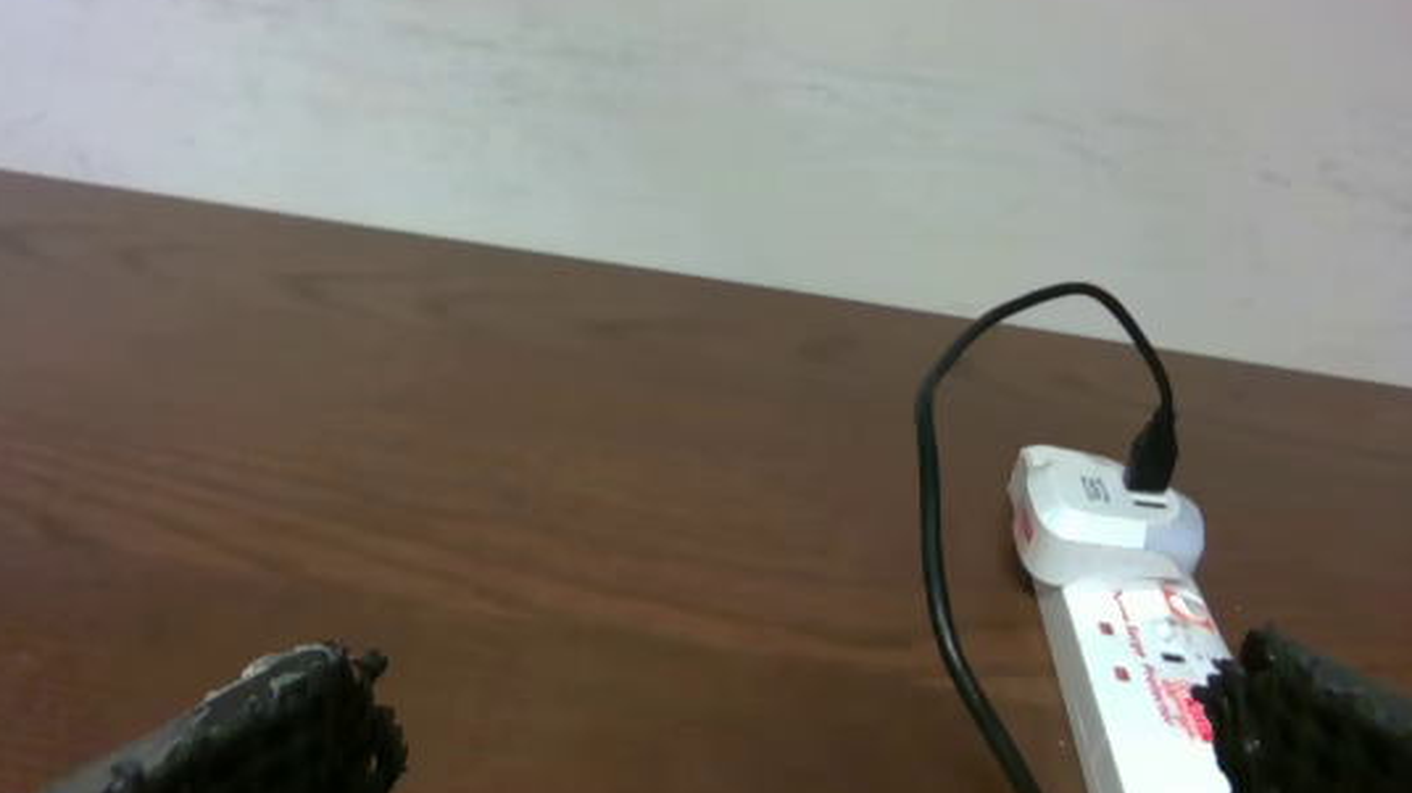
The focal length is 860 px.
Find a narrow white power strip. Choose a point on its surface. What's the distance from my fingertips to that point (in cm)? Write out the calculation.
Where the fingertips would meet: pixel (775, 724), depth ≈ 9.5 cm
Narrow white power strip: pixel (1110, 541), depth ≈ 34.1 cm
Ahead = object depth - fingertip depth = 34.1 - 9.5 = 24.6 cm
Right of the fingertips ≈ 13.3 cm
Down from the fingertips ≈ 1.8 cm
Distance = sqrt(ahead^2 + right^2 + down^2) = sqrt(24.6^2 + 13.3^2 + 1.8^2) = 28.0 cm
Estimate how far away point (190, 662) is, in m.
0.29
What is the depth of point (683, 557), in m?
0.37
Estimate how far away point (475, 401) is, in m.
0.45
